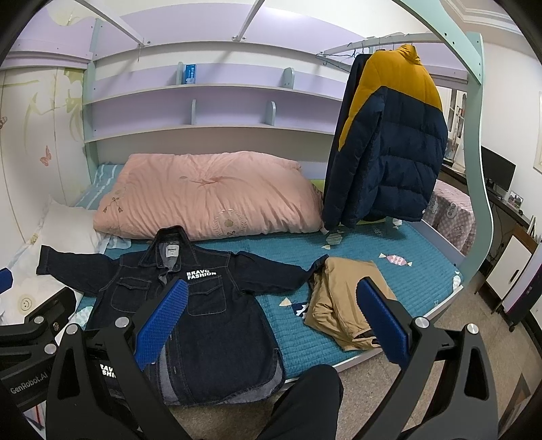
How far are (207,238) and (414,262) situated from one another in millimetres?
899

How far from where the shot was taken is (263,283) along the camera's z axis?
61.4 centimetres

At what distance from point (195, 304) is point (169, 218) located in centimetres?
33.2

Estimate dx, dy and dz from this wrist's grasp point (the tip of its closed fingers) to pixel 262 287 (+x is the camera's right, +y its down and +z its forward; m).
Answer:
(-0.026, 0.163, 0.472)

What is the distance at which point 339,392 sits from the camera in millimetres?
316

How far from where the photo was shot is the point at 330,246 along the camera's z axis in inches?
33.39

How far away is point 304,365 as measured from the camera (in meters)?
0.420

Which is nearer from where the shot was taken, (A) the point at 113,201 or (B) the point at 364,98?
(B) the point at 364,98

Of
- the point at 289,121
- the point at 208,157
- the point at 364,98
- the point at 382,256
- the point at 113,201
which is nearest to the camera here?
the point at 364,98

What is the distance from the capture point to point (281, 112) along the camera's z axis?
3.864ft

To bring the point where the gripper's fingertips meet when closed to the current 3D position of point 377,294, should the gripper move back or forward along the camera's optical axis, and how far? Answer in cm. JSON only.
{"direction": "back", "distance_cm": 4.2}

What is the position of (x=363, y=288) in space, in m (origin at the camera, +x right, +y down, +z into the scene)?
(0.049, 0.036, 0.099)

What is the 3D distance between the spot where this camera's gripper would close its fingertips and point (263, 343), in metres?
0.428

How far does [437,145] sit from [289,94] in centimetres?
89.2

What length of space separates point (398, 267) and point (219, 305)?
712 mm

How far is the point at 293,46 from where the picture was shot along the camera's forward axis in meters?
0.961

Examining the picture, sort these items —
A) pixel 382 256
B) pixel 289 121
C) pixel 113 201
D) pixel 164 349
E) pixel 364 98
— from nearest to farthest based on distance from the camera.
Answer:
1. pixel 164 349
2. pixel 364 98
3. pixel 113 201
4. pixel 382 256
5. pixel 289 121

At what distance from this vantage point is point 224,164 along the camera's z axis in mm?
895

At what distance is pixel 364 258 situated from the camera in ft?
2.603

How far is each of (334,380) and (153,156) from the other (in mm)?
1121

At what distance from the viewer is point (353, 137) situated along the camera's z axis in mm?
574

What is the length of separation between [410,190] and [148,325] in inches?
38.11

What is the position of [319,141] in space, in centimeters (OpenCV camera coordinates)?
(33.0, -53.4, 131.1)

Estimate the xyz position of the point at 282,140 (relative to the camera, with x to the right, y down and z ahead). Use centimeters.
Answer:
(7.1, -50.1, 124.2)

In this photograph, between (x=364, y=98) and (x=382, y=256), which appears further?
(x=382, y=256)

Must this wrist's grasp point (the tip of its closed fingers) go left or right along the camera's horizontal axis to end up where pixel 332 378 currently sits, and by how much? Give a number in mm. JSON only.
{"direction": "right", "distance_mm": 133}

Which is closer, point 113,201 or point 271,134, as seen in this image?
point 113,201
